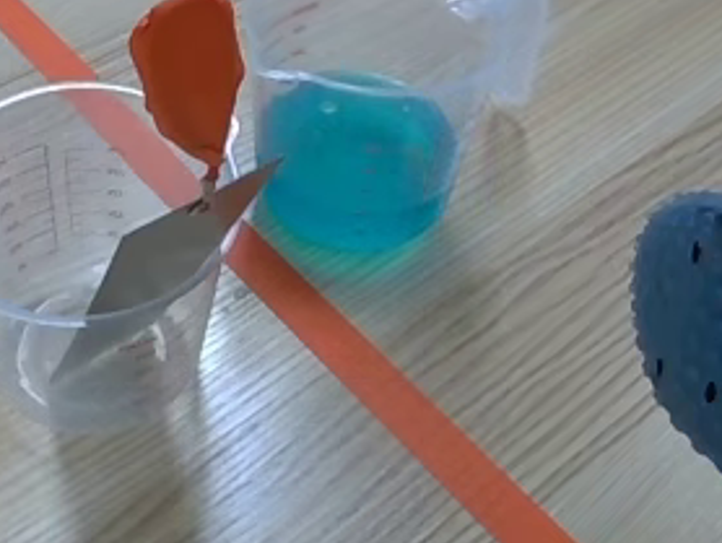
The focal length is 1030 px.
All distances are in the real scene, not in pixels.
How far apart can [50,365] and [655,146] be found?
0.960 feet

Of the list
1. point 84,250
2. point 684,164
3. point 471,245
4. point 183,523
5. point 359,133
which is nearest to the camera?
point 183,523

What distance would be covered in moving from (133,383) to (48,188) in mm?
77

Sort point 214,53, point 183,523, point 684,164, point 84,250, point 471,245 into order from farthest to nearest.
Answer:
point 684,164, point 471,245, point 84,250, point 183,523, point 214,53

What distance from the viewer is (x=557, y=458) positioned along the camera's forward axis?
365 mm

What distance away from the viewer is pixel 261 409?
14.03 inches

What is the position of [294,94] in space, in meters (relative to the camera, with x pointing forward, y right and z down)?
(0.345, -0.023, -0.060)

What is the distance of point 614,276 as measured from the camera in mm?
420

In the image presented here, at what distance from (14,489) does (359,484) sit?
113 mm

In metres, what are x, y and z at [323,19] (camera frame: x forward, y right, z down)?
(0.403, -0.015, -0.100)

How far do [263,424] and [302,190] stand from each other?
0.09 metres

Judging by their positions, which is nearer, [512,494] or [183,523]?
[183,523]

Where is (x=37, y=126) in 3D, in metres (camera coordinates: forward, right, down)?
(0.323, -0.106, -0.048)

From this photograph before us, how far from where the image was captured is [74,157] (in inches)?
13.52

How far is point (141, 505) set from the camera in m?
0.33

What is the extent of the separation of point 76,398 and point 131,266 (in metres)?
0.10

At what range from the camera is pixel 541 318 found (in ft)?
1.32

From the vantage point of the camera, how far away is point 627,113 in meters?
0.48

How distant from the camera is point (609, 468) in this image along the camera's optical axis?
0.37 meters

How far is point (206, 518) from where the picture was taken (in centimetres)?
32.8

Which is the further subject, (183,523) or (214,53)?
(183,523)

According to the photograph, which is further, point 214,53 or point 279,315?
point 279,315

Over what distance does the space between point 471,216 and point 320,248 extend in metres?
0.07
